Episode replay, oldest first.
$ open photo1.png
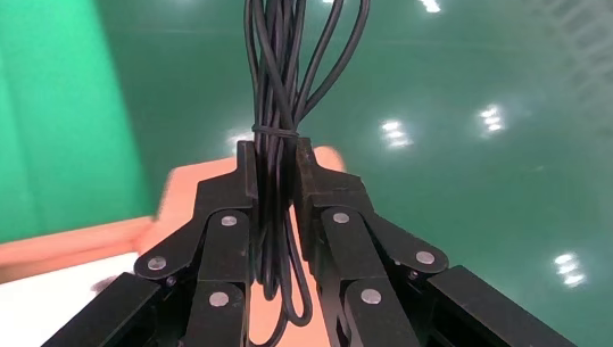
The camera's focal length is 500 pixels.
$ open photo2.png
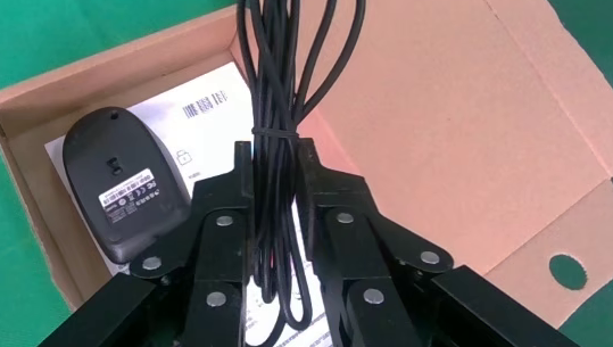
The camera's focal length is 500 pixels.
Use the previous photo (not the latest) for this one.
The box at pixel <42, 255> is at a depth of 40.5 centimetres.
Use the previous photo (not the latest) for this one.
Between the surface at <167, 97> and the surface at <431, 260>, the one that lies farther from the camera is the surface at <167, 97>.
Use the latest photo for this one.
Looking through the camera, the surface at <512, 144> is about 37.4 centimetres away.
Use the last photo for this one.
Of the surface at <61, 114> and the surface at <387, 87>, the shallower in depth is the surface at <61, 114>.
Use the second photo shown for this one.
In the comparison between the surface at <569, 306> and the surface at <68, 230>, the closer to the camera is the surface at <68, 230>.
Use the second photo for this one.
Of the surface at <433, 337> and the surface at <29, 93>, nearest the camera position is the surface at <433, 337>.
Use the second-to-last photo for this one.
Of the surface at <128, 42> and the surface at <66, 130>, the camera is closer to the surface at <66, 130>.
